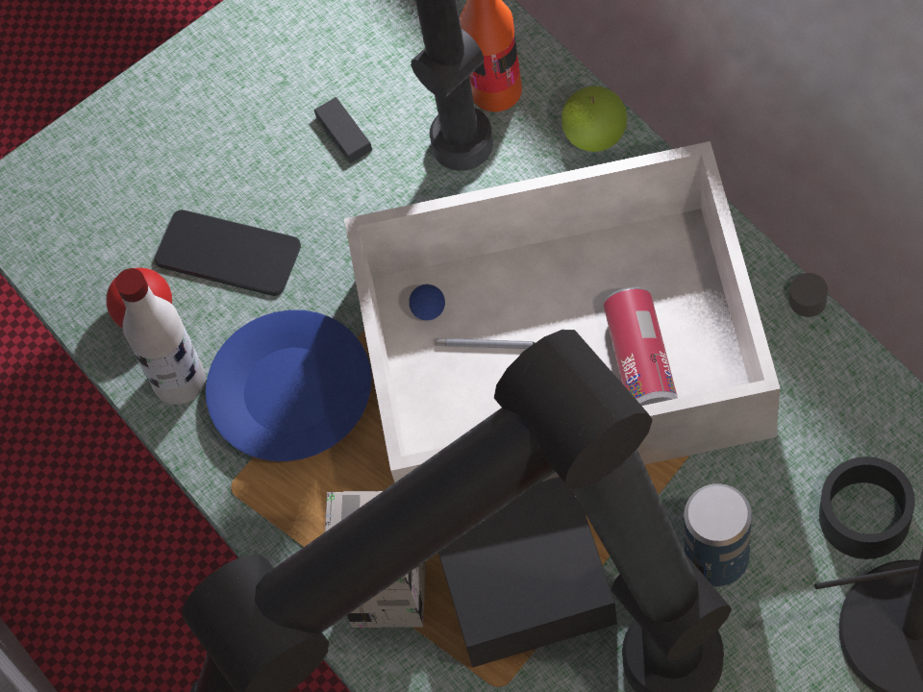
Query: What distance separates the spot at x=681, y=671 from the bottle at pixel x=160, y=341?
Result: 2.1 ft
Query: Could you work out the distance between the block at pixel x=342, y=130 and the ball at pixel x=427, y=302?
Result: 0.9 ft
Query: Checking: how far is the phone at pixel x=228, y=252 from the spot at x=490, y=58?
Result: 1.2 ft
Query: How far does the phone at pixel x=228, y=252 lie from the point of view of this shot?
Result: 8.0 ft
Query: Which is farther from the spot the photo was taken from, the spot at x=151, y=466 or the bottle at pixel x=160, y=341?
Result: the spot at x=151, y=466
